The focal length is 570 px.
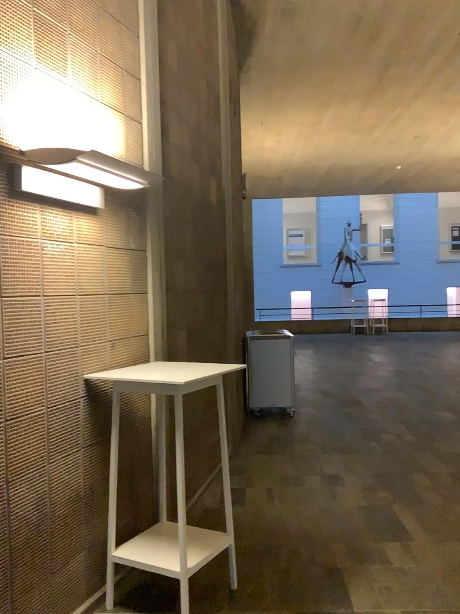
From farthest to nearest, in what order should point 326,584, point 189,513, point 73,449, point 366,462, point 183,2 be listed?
point 366,462, point 183,2, point 189,513, point 326,584, point 73,449

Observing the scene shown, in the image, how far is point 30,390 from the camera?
2.47 metres

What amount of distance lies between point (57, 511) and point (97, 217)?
145 cm

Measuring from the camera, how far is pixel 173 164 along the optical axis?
4.13m

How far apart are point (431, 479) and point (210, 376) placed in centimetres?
260

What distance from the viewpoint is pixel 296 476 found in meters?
4.70

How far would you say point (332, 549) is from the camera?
341 centimetres

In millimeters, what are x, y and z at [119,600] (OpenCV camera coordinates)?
(-560, 1483, 2903)

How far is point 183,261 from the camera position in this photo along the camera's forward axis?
4.28 m

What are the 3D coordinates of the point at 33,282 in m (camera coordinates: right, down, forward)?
(-0.86, -0.11, 2.50)

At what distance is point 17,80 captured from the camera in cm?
240

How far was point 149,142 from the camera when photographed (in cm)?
344

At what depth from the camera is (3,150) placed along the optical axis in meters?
2.26

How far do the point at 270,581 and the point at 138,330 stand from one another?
157 cm

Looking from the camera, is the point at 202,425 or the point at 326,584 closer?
the point at 326,584

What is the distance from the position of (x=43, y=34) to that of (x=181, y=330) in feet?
7.19

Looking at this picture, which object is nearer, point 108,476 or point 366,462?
point 108,476

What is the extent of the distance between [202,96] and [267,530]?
11.0 feet

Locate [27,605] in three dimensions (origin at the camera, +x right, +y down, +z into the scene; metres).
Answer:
(-0.86, 1.27, 2.45)

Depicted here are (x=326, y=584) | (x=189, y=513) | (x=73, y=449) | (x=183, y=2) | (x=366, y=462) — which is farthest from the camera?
(x=366, y=462)

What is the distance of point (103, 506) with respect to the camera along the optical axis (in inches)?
118

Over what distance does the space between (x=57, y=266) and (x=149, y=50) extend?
1.63 m
